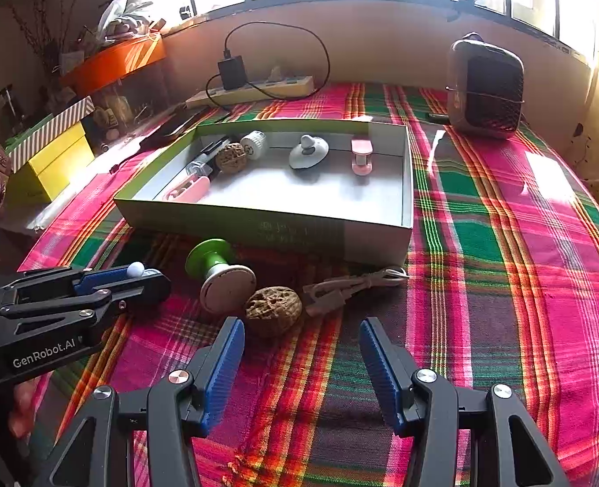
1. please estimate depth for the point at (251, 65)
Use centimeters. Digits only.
51.7
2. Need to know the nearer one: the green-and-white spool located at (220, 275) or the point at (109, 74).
green-and-white spool located at (220, 275)
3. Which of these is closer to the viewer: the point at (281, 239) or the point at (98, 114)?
point at (281, 239)
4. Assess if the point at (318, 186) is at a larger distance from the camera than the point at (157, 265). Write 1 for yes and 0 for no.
1
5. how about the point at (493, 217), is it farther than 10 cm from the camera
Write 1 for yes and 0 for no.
1
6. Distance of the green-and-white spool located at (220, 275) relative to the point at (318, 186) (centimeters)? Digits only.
12.9
